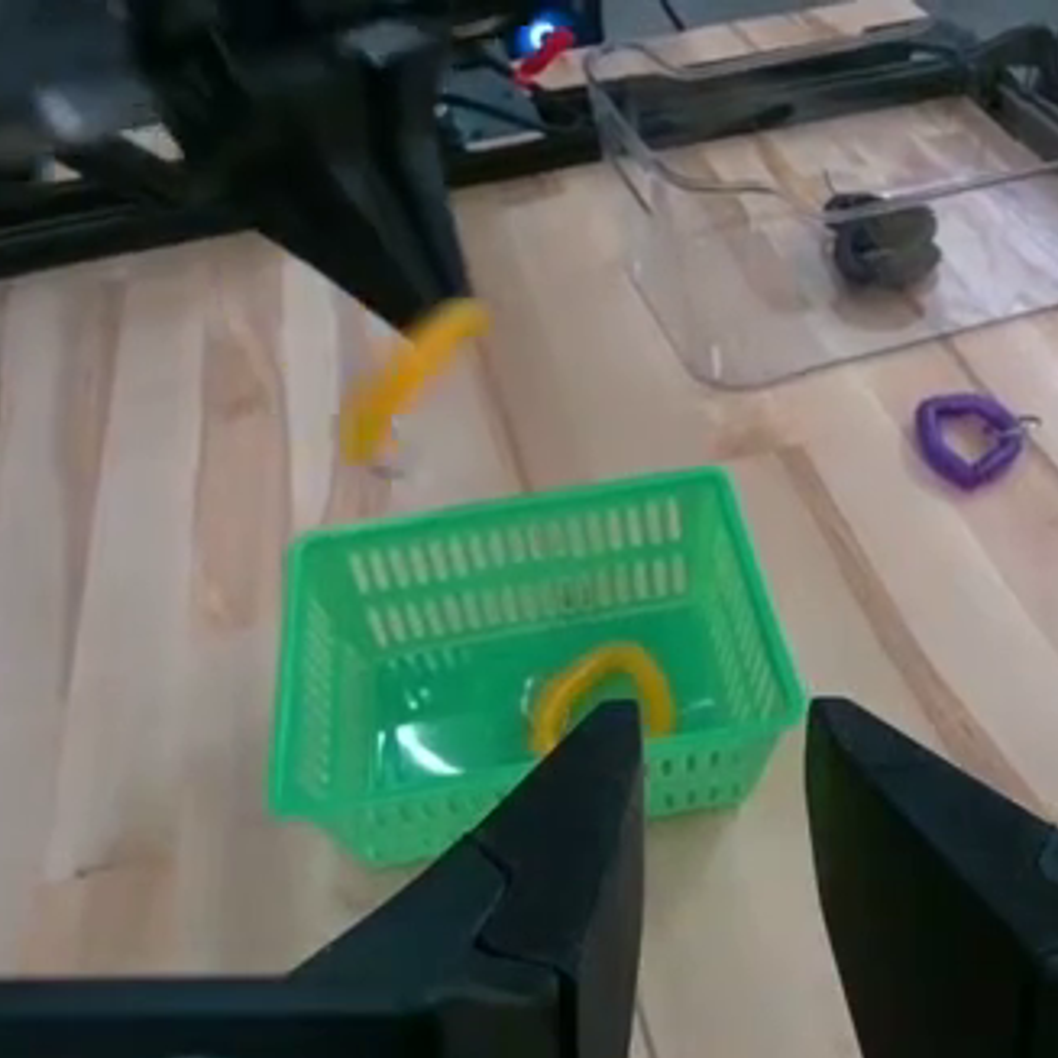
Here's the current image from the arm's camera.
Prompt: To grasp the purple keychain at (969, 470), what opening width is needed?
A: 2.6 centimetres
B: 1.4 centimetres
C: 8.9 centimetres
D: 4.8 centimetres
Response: D

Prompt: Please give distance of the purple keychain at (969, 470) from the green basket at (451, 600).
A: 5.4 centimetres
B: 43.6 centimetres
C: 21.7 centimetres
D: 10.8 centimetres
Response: C

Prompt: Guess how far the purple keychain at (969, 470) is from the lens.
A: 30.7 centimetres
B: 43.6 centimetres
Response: B

